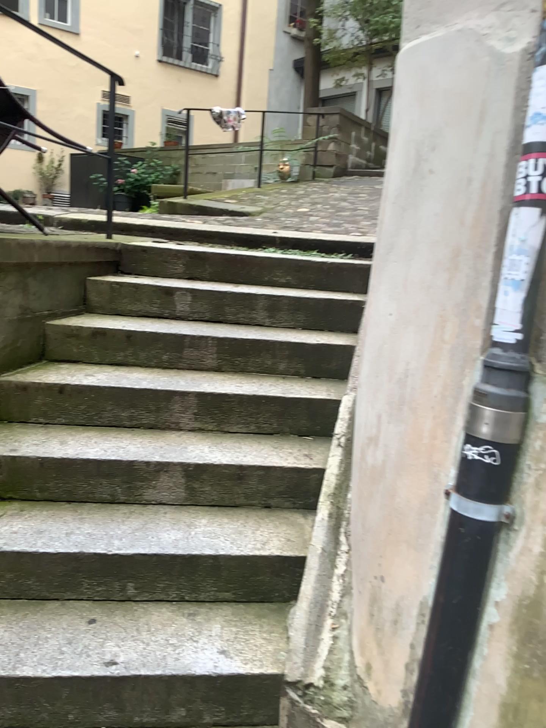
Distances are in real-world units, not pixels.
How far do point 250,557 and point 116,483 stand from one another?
584 millimetres

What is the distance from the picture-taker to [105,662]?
66.4 inches

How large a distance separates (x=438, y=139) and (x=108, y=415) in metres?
1.70

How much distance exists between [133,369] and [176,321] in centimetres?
43

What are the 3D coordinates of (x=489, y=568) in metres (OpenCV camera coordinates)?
(0.48, 0.47, 1.33)

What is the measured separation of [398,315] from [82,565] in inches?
50.0

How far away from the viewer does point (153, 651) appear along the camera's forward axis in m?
1.74

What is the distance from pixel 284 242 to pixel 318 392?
4.82 ft

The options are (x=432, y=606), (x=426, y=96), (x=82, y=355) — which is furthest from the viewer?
(x=82, y=355)

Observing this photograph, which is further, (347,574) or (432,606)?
(347,574)

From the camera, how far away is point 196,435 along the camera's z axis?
2488 mm

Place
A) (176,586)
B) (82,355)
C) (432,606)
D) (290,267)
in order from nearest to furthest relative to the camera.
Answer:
(432,606), (176,586), (82,355), (290,267)

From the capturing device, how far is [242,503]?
2291 mm

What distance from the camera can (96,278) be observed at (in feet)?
10.2

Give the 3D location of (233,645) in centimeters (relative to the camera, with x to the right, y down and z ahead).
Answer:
(-12, 86, 179)

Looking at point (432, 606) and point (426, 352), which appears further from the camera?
point (426, 352)

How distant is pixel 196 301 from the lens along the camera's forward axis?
3186mm

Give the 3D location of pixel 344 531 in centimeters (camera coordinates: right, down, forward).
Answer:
(23, 55, 190)

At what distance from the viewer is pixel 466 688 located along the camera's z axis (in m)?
1.33

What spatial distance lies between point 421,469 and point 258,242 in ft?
8.48

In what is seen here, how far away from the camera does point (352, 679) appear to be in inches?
63.9

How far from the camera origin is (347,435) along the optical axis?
204 centimetres

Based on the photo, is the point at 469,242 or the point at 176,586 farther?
the point at 176,586
